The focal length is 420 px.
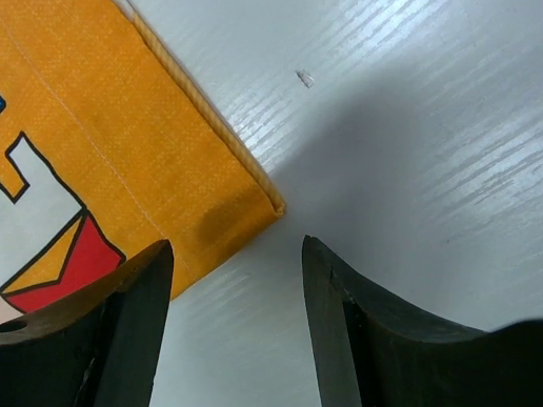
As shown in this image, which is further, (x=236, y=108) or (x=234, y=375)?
(x=234, y=375)

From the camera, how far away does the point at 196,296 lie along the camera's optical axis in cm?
17.2

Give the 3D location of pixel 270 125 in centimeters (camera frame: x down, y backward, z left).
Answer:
(-2.7, -14.6, 0.0)

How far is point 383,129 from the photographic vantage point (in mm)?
138

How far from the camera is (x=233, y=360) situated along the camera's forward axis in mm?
176

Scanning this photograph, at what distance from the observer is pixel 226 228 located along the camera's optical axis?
0.160 metres

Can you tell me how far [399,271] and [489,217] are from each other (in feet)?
0.113

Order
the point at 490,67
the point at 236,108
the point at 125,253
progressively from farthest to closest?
the point at 125,253 → the point at 236,108 → the point at 490,67

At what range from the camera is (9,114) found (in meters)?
0.166

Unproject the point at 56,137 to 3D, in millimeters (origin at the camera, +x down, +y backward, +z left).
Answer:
(-27, -165, 88)

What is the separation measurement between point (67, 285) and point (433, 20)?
17.9 cm

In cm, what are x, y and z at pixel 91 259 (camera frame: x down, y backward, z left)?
(2.4, -17.8, 7.9)

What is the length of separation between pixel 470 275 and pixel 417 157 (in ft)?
0.145

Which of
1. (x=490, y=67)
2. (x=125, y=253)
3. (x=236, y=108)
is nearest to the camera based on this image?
(x=490, y=67)

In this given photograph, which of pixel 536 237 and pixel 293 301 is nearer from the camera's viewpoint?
pixel 536 237

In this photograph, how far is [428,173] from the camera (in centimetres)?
13.8

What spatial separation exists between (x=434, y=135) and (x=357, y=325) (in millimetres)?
78

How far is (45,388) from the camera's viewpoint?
60mm

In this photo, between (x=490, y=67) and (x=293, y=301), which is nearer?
(x=490, y=67)

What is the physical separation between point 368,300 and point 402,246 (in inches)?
2.35

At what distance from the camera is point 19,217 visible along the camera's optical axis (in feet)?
0.594

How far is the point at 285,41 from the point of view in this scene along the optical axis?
13.7 centimetres

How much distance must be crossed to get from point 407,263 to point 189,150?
8.8cm
